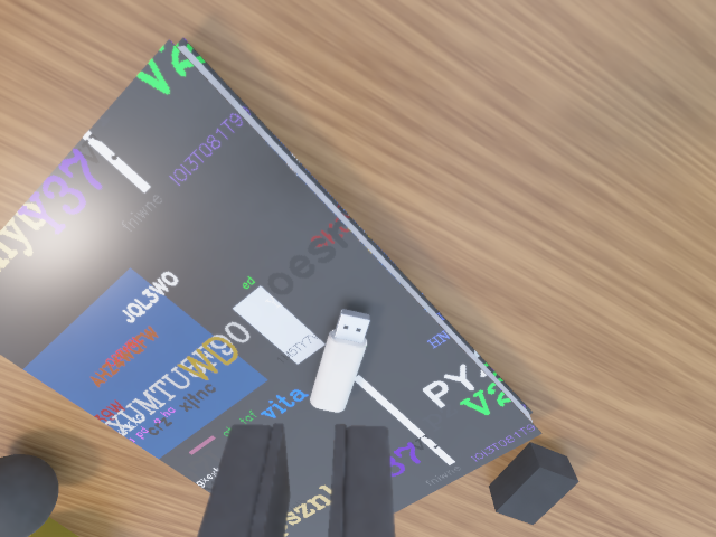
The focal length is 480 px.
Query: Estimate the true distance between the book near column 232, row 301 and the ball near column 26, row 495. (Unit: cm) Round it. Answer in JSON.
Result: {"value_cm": 15}
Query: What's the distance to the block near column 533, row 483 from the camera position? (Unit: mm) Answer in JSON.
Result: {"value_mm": 250}
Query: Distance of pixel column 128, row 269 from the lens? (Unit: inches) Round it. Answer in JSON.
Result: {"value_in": 8}
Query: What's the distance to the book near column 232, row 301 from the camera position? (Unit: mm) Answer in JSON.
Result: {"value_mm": 200}
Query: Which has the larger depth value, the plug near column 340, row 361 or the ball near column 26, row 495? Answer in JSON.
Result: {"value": "ball"}
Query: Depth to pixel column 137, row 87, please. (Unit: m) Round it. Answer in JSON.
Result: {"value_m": 0.16}
